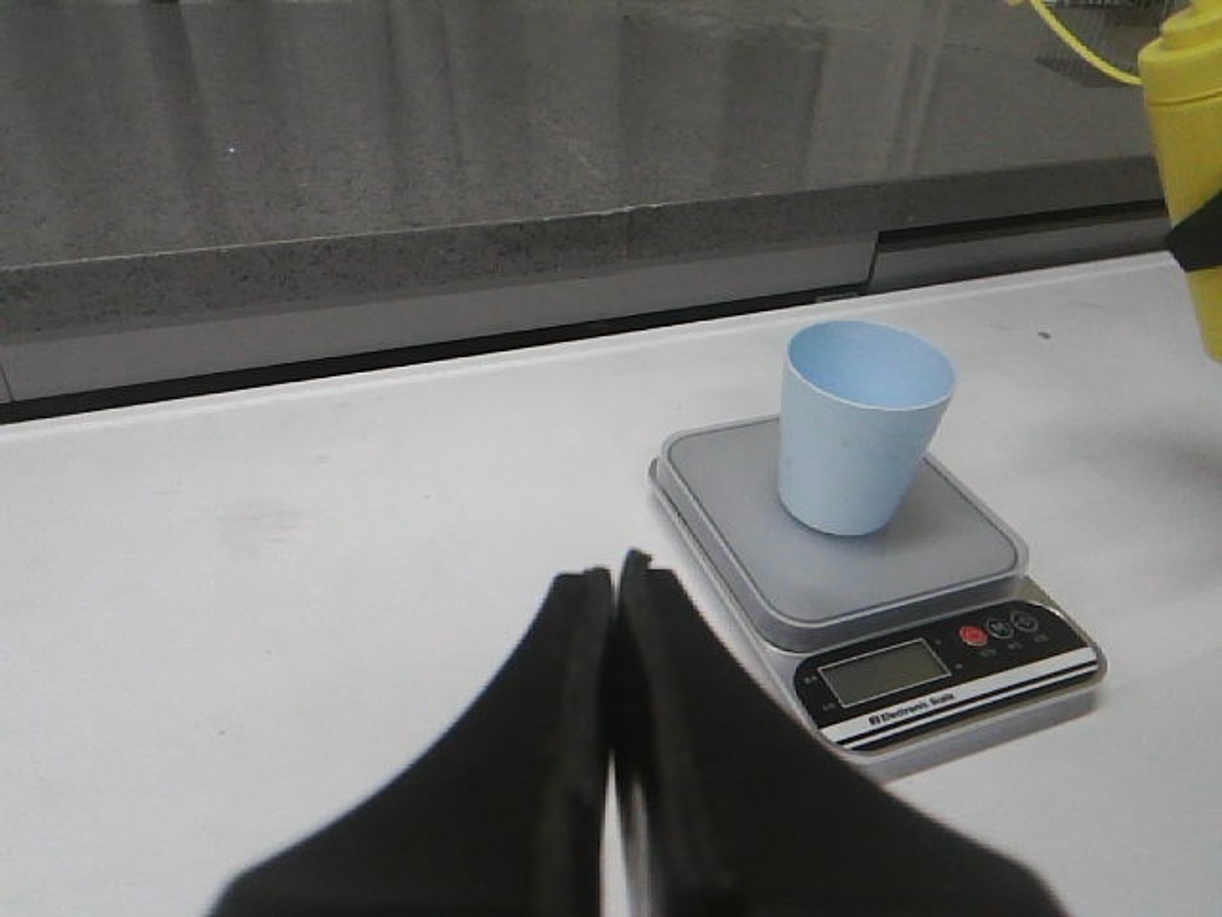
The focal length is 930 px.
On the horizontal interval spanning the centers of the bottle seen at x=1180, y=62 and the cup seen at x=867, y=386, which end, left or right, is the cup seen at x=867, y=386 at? left
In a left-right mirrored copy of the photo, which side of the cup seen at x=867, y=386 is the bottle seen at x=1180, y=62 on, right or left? left
